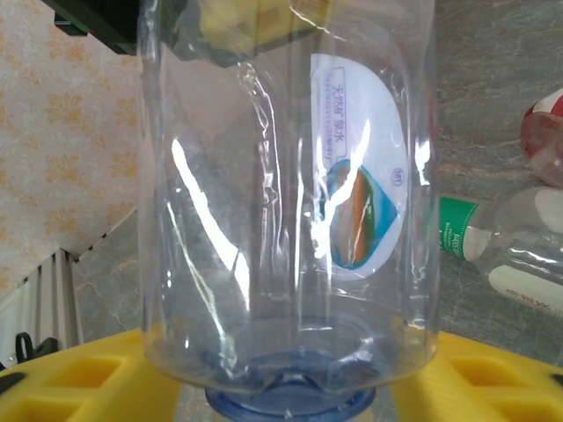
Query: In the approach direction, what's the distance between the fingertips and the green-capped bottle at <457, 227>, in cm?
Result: 12.1 cm more.
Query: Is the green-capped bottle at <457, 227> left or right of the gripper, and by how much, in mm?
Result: Just about 109 mm right.
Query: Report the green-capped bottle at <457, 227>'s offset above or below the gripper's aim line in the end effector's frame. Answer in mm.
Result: Shift 33 mm down.
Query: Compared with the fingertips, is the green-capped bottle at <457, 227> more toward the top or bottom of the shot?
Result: The green-capped bottle at <457, 227> is nearer the top of the shot than the fingertips.
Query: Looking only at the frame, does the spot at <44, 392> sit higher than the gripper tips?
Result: No.
